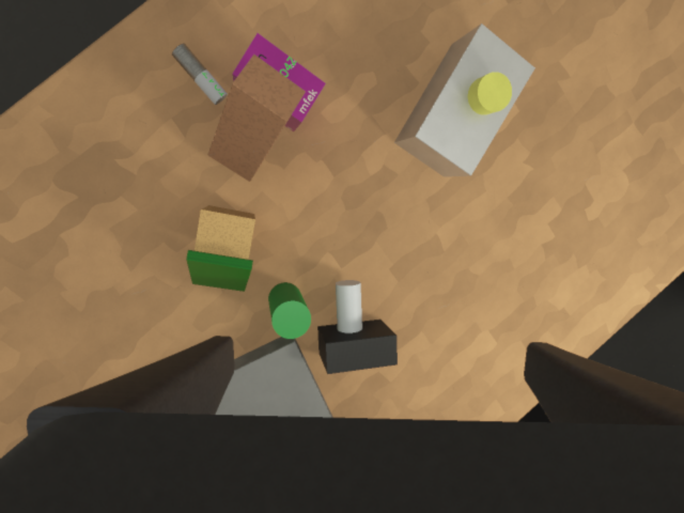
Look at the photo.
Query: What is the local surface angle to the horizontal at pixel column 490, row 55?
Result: 0 deg
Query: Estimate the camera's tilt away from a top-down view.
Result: 15 deg
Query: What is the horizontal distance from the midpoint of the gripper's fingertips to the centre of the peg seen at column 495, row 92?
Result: 20 centimetres
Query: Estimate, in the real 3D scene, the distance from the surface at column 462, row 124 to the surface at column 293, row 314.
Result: 21 centimetres
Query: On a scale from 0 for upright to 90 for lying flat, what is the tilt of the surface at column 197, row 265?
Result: 27 deg
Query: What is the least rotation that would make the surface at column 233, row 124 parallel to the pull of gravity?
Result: 28 deg
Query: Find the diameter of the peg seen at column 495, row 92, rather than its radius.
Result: 3 centimetres
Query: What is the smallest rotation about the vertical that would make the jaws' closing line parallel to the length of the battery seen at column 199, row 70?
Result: 49 deg
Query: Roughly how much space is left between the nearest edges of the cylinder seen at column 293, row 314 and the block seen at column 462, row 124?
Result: 17 centimetres
